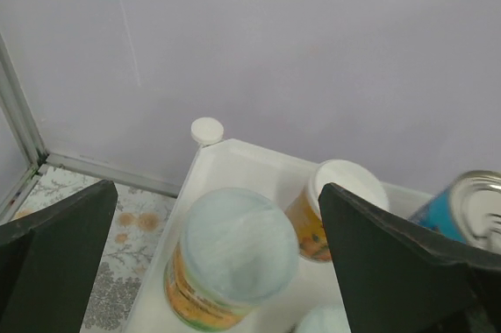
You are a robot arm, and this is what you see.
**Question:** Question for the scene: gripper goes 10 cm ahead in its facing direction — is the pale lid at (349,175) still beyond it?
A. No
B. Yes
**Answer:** A.

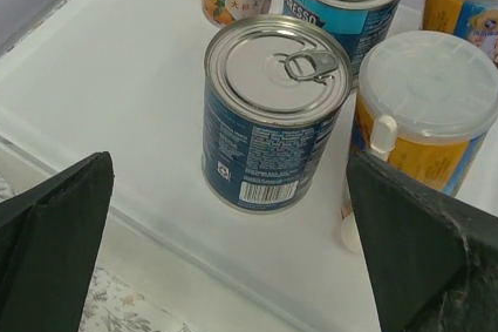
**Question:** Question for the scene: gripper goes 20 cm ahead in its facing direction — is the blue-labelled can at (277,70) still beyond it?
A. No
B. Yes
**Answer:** A.

